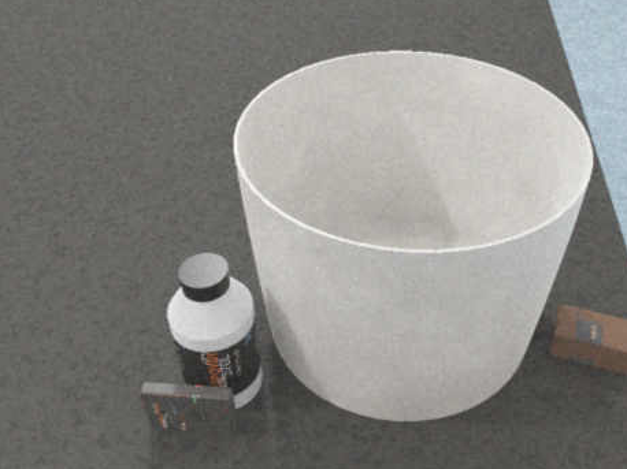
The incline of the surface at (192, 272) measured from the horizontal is 0 degrees.
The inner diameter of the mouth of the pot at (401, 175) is 0.22 m.
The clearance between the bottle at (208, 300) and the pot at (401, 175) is 0.01 m.
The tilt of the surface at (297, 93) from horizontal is 88 degrees.
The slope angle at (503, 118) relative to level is 87 degrees.
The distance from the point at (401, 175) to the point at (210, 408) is 0.25 m.
